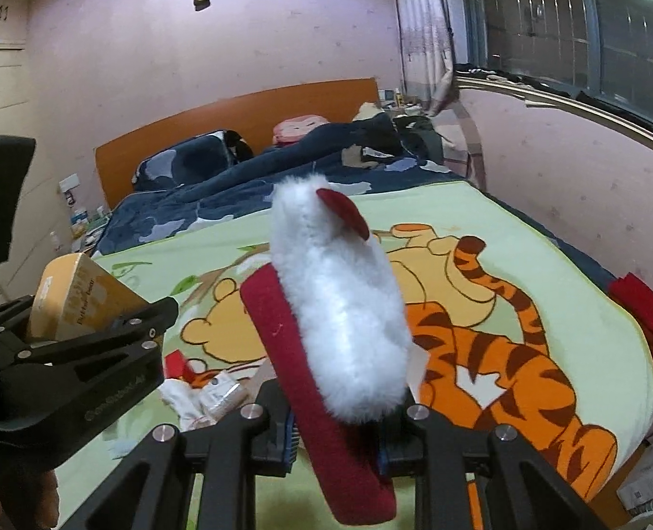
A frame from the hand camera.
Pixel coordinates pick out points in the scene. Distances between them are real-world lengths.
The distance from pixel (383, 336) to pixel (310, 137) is 155 cm.
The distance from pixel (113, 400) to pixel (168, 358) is 52 cm.
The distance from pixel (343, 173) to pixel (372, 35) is 121 cm.
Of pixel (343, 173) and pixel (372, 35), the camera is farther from pixel (372, 35).
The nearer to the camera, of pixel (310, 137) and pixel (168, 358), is pixel (168, 358).
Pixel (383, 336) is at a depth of 7 cm.
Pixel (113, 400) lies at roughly 8 cm from the camera.
